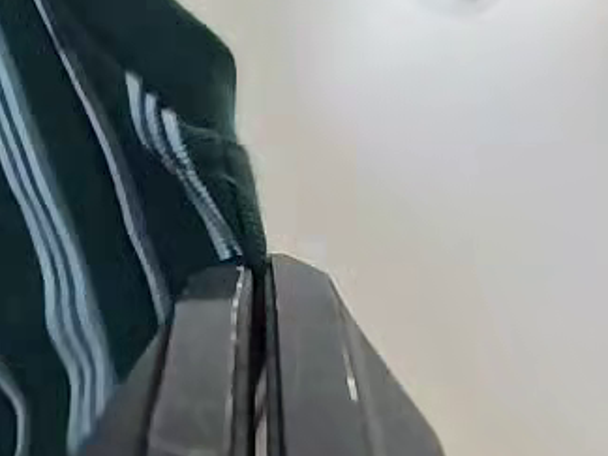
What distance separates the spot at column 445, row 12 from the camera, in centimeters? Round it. ~36 cm
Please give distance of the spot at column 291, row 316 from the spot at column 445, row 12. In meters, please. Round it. ~0.33 m
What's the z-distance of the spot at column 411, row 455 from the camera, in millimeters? ~60 mm
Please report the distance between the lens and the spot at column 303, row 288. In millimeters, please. ~79 mm
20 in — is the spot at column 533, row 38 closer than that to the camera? Yes
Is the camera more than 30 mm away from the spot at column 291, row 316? Yes
